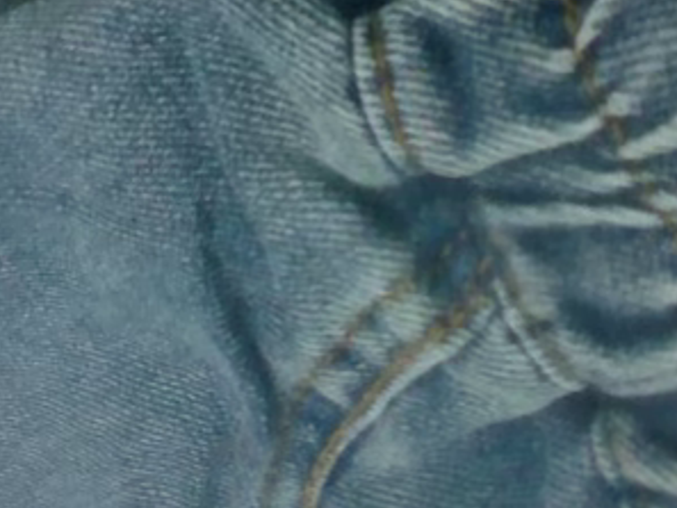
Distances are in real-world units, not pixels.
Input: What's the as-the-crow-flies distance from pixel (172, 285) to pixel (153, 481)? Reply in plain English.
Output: About 35 mm, straight-line.
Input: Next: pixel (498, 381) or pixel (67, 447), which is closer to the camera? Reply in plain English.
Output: It looks like pixel (498, 381) is nearer.
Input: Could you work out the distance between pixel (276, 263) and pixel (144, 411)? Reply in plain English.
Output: 43 mm
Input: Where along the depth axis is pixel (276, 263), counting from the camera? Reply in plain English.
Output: I'd say 162 mm.
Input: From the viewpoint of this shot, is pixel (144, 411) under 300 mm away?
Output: Yes.
